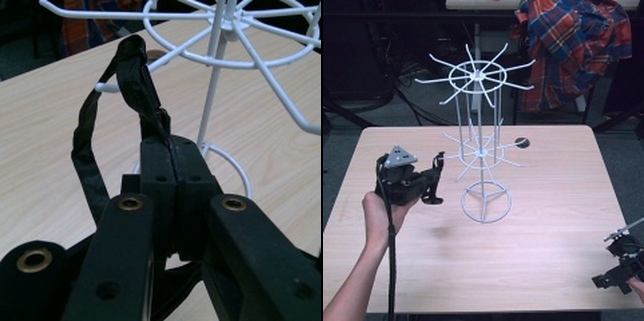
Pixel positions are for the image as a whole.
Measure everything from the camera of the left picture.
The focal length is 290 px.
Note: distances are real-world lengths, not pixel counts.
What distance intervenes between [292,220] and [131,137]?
0.704ft

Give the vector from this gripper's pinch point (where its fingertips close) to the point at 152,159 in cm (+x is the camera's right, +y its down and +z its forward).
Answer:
(-0.7, -0.2, -1.2)

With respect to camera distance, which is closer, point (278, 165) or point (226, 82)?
point (278, 165)

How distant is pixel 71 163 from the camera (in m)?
0.350

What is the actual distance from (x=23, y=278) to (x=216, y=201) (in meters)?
0.050

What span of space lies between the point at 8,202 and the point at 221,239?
305 mm

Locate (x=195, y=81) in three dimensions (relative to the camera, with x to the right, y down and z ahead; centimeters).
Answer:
(5.6, -12.6, 46.3)

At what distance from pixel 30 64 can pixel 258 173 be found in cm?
152.6

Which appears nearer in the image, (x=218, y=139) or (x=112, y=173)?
(x=112, y=173)

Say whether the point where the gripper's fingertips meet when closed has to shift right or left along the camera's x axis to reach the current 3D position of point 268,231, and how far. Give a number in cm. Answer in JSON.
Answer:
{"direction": "right", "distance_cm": 2.0}

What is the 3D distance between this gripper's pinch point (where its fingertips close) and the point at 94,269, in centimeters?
6.3

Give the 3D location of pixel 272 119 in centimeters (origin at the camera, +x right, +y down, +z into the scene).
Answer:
(15.8, -5.8, 41.9)

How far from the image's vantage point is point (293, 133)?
406 mm

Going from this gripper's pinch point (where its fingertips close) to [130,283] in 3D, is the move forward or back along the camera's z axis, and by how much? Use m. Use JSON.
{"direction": "back", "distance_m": 0.060}

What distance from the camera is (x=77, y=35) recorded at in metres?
1.146

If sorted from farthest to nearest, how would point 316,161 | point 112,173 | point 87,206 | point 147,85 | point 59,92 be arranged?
point 59,92 → point 316,161 → point 112,173 → point 87,206 → point 147,85

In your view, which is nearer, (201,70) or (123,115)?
(123,115)

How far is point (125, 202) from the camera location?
78 mm

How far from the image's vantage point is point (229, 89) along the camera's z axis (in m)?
0.455

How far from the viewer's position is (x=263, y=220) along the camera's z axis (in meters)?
0.072

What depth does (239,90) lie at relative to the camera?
0.455 m

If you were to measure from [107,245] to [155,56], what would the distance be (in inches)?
19.04

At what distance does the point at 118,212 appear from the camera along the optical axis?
73 millimetres

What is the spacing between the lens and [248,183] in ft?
1.131

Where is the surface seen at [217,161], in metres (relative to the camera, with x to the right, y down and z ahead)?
(0.071, 0.001, 0.367)

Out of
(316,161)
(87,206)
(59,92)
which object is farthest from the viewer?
(59,92)

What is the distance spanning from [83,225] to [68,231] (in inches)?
0.64
